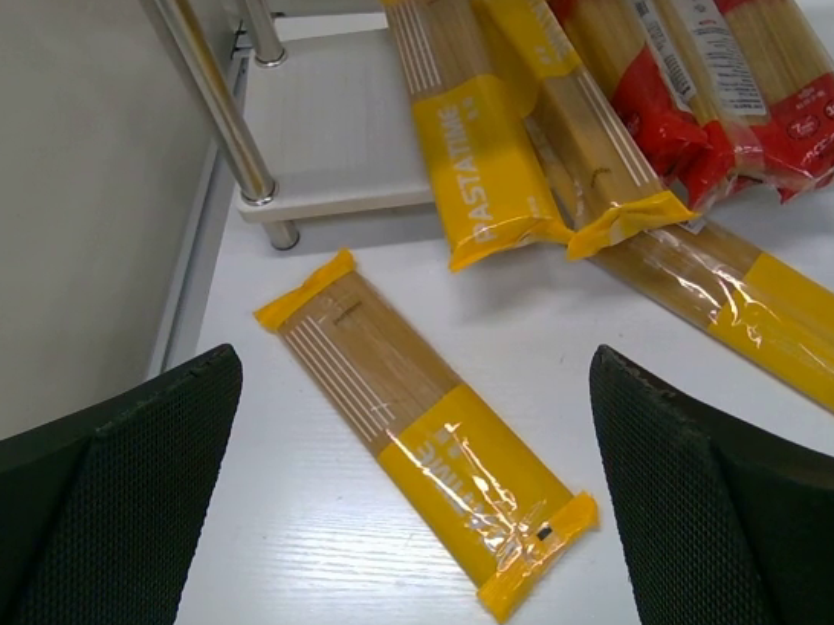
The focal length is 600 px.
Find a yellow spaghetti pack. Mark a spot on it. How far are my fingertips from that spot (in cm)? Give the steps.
Where the fingertips would meet: pixel (410, 354), depth ≈ 14.9 cm
Yellow spaghetti pack: pixel (504, 517), depth ≈ 37.4 cm
Forward = object depth - fingertip depth = 37.4 - 14.9 = 22.5 cm
Right of the fingertips ≈ 4.9 cm
Down from the fingertips ≈ 12.7 cm
Total distance = √(forward² + right² + down²) = √(22.5² + 4.9² + 12.7²) = 26.3 cm
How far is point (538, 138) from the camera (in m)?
0.455
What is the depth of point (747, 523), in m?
0.071
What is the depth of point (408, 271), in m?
0.498
